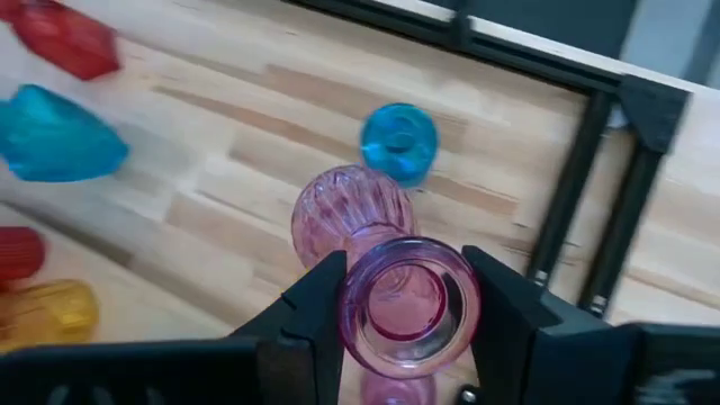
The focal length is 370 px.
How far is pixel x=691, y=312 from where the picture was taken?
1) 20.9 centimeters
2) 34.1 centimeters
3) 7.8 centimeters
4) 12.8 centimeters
2)
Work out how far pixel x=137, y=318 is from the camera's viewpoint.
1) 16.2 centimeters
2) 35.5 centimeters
2)
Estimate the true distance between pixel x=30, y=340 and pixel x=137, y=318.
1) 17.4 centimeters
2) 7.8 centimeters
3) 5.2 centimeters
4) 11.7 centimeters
2)
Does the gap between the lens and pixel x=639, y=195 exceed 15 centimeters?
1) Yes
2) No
1)
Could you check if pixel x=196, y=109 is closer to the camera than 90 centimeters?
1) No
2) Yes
2)
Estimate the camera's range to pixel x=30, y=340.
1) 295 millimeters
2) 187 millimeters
1)
